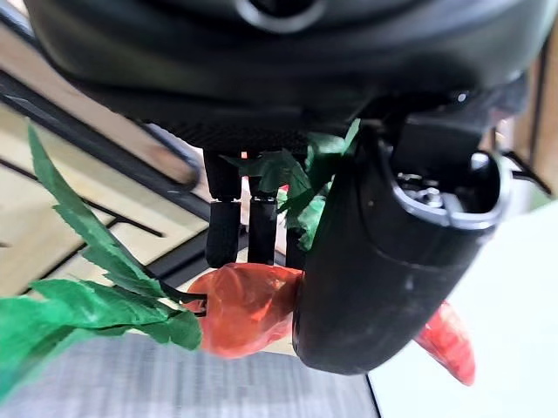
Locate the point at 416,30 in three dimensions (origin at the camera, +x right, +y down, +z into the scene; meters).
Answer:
(0.019, -0.028, 0.040)

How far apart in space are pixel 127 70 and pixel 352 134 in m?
0.05

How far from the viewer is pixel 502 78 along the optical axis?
0.157 ft

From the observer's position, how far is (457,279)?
0.06 metres

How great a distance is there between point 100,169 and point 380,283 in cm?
33.0

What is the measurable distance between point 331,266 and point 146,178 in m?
0.30

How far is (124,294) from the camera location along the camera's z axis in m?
0.10

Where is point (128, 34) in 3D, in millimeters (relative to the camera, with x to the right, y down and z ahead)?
(-26, -29, 42)

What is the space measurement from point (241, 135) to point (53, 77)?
9.63 inches

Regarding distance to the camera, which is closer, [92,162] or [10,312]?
[10,312]

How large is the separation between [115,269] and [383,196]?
107mm

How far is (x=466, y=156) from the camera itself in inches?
2.10

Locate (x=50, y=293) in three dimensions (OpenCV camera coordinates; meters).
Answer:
(-0.088, 0.027, 0.096)

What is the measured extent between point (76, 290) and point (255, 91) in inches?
3.85

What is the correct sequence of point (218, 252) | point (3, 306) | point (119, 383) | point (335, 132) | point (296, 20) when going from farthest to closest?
point (119, 383)
point (218, 252)
point (3, 306)
point (335, 132)
point (296, 20)

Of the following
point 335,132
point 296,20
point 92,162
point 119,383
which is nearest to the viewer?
point 296,20

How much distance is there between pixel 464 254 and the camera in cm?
5.4

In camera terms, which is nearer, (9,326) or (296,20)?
(296,20)

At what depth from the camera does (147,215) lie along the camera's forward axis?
0.36 meters

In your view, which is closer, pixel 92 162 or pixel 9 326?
pixel 9 326

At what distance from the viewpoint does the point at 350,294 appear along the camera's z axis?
6.8 cm

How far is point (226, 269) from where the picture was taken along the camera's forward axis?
0.11 meters

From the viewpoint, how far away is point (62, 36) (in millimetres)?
43
